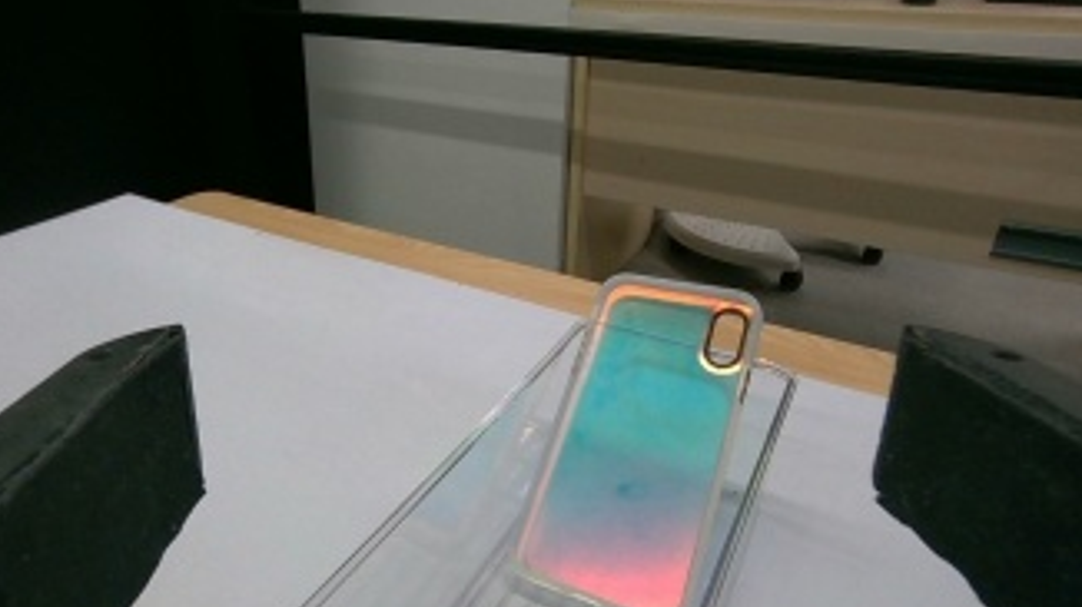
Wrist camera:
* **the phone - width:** 2.7 in.
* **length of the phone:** 5.7 in.
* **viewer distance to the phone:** 12.7 in.
